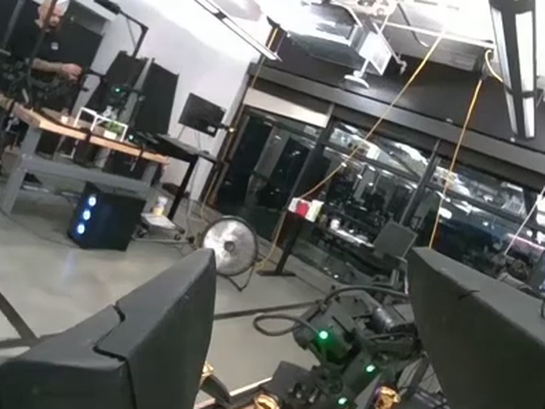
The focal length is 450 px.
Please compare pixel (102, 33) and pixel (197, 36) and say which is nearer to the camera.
pixel (102, 33)
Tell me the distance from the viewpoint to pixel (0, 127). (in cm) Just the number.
357
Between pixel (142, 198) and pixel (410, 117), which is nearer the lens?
pixel (142, 198)
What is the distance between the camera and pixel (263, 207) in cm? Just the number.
550
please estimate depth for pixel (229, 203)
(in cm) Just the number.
573
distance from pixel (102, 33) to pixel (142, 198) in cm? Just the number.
172
